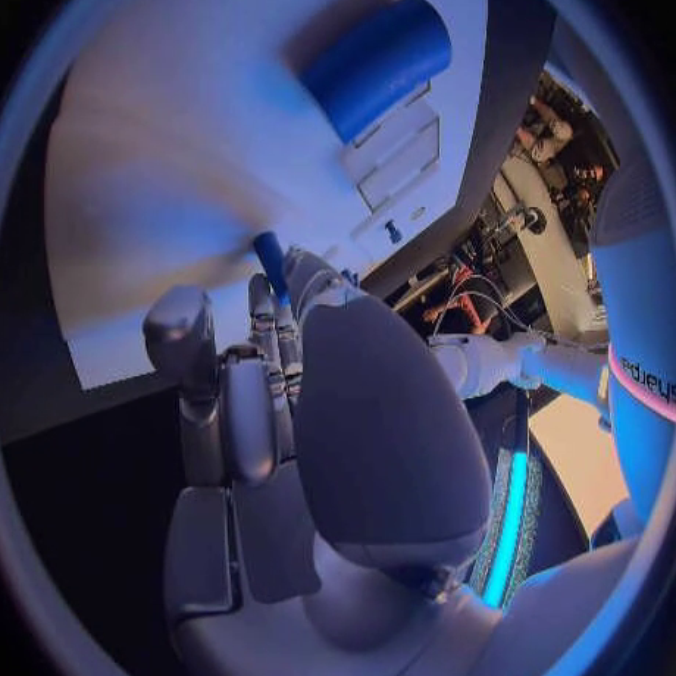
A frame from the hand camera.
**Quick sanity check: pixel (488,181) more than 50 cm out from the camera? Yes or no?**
No.

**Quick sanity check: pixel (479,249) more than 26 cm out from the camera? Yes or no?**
Yes.

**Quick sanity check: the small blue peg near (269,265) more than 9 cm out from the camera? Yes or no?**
Yes.

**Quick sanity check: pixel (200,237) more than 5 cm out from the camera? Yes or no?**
Yes.

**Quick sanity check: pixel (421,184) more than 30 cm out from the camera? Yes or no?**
No.

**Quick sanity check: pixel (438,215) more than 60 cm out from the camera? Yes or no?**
No.

